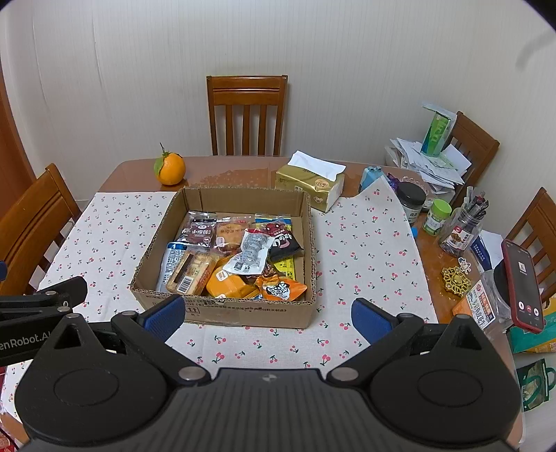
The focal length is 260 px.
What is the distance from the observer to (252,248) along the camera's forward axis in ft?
1.30

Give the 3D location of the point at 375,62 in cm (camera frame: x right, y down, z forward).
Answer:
(52.6, -86.9, 98.3)

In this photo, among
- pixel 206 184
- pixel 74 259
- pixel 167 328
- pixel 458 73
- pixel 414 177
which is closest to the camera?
pixel 167 328

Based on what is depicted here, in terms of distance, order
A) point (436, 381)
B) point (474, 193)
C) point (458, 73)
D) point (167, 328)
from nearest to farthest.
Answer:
point (436, 381) → point (167, 328) → point (474, 193) → point (458, 73)

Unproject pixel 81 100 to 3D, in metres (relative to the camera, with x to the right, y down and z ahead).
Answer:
(-1.126, -0.825, 1.078)

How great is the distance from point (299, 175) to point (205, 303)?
352mm

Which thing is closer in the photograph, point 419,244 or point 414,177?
point 419,244

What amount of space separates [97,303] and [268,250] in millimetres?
319

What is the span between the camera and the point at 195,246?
1.367ft

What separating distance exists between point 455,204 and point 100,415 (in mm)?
1366

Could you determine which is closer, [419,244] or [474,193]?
[474,193]

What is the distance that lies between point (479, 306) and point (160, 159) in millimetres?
725

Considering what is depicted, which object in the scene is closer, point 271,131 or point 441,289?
point 441,289

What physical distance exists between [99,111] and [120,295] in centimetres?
135.5

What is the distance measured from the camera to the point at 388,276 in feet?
1.44

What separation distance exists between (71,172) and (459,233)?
7.072 feet

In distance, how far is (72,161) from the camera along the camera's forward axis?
137.8cm

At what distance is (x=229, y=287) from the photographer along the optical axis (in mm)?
370

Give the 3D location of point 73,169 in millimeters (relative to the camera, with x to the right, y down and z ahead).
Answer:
(-1412, -498, 1423)

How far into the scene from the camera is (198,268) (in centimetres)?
37.4

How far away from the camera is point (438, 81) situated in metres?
0.98

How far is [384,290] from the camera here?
0.42 metres

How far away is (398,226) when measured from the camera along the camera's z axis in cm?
49.5
